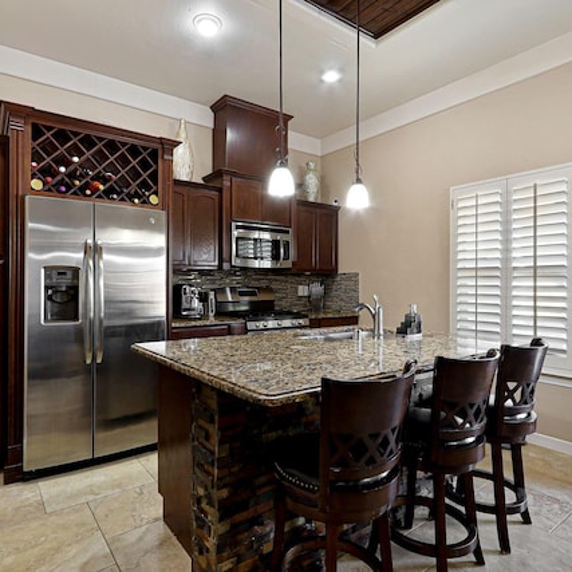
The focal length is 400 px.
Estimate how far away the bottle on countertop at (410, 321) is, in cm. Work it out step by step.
Endpoints: (411, 304), (411, 335)
Physical span ≈ 21.6 cm
Span in pixels = 335 - 304 = 31 px
Distance = focal length * physical span / span in pixels = 400 * 21.6 / 31 = 278.7 cm
